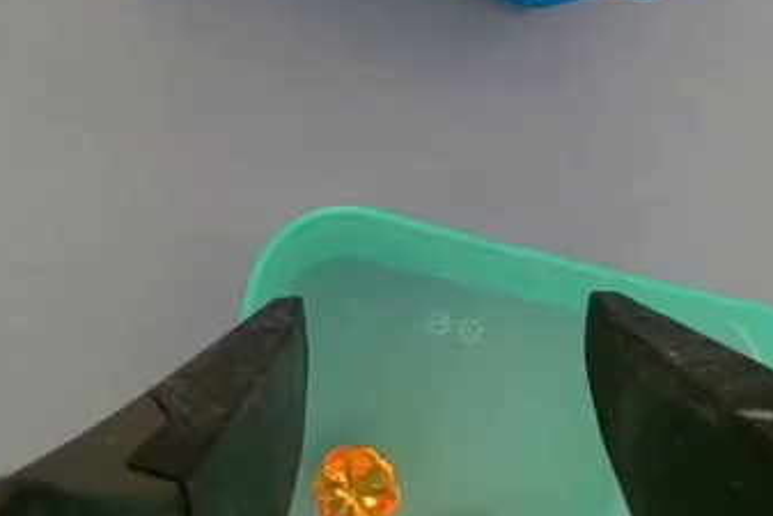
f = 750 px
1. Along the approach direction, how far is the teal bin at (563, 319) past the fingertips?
9.9 cm
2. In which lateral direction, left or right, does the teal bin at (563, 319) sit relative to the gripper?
right
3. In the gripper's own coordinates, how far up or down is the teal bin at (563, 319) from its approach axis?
down 4.9 cm
